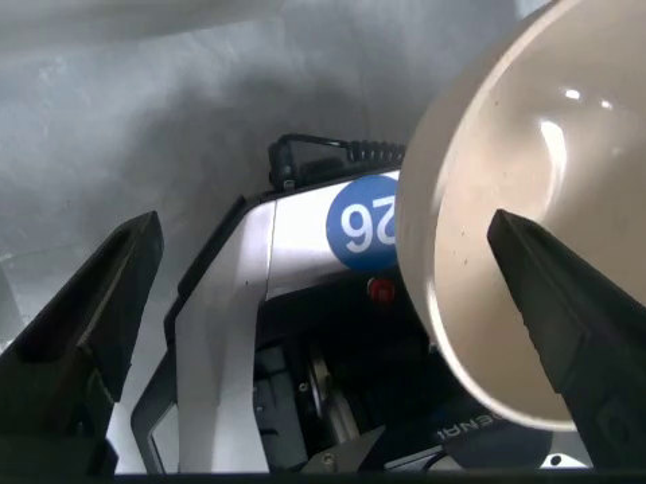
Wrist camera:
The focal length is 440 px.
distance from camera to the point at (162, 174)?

23.8 in

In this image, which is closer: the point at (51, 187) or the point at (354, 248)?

the point at (354, 248)

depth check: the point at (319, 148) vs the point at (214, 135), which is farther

the point at (214, 135)

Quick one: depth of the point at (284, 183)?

17.5 in

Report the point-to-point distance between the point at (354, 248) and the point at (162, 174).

12.6 in

